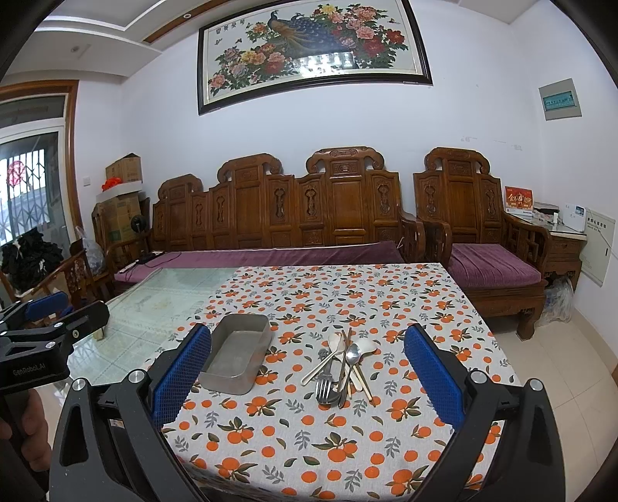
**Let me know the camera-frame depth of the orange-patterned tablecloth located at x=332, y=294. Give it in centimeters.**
73.3 cm

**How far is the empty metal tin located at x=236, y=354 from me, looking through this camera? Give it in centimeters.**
49.9 cm

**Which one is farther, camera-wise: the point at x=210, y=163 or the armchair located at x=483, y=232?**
the point at x=210, y=163

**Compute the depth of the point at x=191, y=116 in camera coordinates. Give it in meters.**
1.585 m

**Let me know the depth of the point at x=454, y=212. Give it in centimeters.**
135.7 cm

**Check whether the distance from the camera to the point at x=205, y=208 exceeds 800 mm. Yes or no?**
yes

